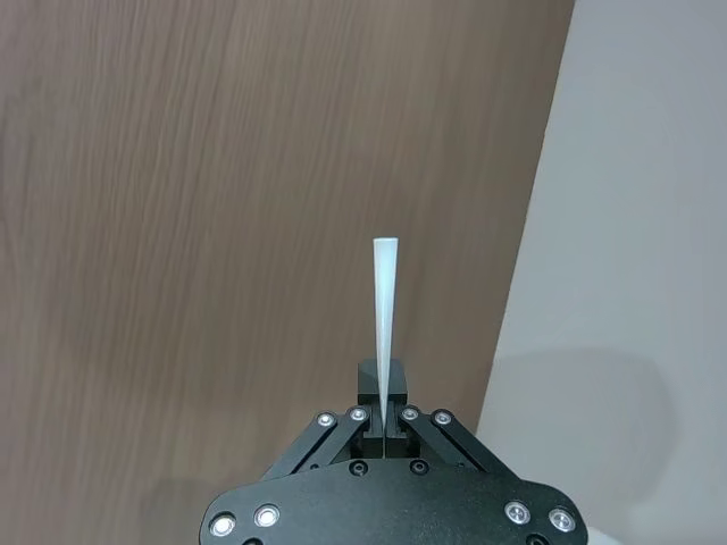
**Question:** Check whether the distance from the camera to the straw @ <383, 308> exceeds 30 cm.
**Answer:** Nope.

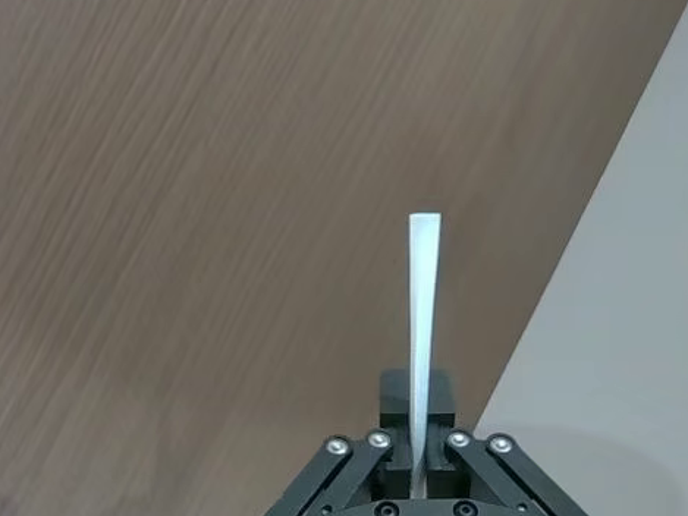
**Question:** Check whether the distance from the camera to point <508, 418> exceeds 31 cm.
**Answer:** Yep.

